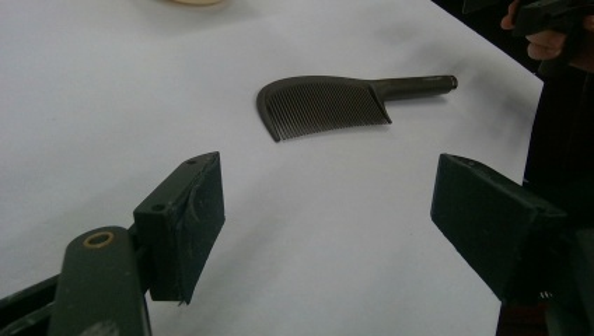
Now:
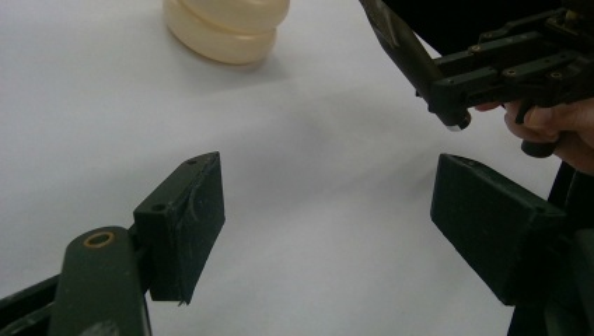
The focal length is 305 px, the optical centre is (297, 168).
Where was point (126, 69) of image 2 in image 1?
[74, 13]
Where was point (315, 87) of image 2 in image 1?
[290, 24]
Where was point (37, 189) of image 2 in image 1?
out of view
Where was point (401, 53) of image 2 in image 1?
moved
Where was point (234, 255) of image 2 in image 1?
[228, 195]
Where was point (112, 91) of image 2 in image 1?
[61, 38]
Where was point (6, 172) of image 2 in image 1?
out of view
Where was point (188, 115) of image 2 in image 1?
[154, 59]
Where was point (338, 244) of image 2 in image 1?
[336, 175]
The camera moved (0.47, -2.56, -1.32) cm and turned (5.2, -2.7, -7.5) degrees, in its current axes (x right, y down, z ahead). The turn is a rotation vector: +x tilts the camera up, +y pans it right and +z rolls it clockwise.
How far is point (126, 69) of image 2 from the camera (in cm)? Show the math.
Same point in image 1: (74, 13)
Lens distortion: small
Without the rotation = (74, 13) rotated by (-5.2, 2.7, 7.5) degrees = (123, 26)
Shift in y = 26 - 69 = -43 px
Pixels from centre = 26 - 168 = -142 px
Depth = (focal length * move down - pixels from centre * move ahead) / shift = (305 * (-2.56) - (-142) * (-1.32)) / (-43) = (-780.8 - 187.44) / (-43) = -968.24 / (-43) = 22.5 cm
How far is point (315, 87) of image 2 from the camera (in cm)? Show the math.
Same point in image 1: (290, 24)
Lens distortion: small
Without the rotation = (290, 24) rotated by (-5.2, 2.7, 7.5) degrees = (321, 58)
Shift in y = 58 - 87 = -29 px
Pixels from centre = 58 - 168 = -110 px
Depth = (focal length * move down - pixels from centre * move ahead) / shift = (305 * (-2.56) - (-110) * (-1.32)) / (-29) = (-780.8 - 145.2) / (-29) = -926 / (-29) = 31.9 cm
